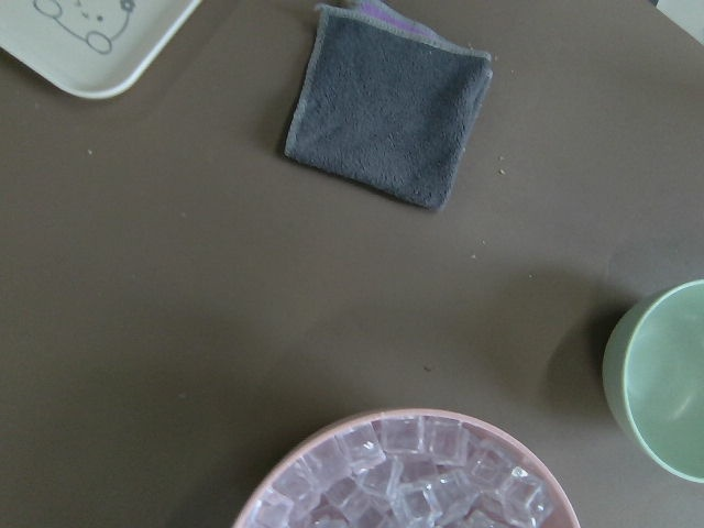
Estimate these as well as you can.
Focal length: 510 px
Prompt: the depth at the point at (x=151, y=284)?
(a) 23.5 cm
(b) 34.3 cm
Response: b

Prompt: How far is the point at (x=598, y=432) from the point at (x=290, y=245)?
(a) 26.9 cm
(b) 43.6 cm
Response: a

Prompt: Estimate the camera's range to the point at (x=484, y=158).
(a) 10.5 cm
(b) 20.0 cm
(c) 38.1 cm
(d) 72.5 cm
Response: c

Prompt: Report the depth value at the point at (x=598, y=432).
(a) 19.8 cm
(b) 73.7 cm
(c) 38.2 cm
Response: c

Prompt: What's the range from the camera to the point at (x=375, y=342)?
(a) 36.3 cm
(b) 20.2 cm
Response: a

Prompt: So is the point at (x=290, y=245) further from the camera than 20 cm, would you say?
(a) No
(b) Yes
Response: b

Prompt: Looking at this photo, what's the depth of the point at (x=279, y=260)?
(a) 35.6 cm
(b) 58.6 cm
Response: a

Prompt: Estimate the camera's range to the point at (x=617, y=184).
(a) 68.8 cm
(b) 208.1 cm
(c) 39.5 cm
(d) 119.6 cm
Response: c

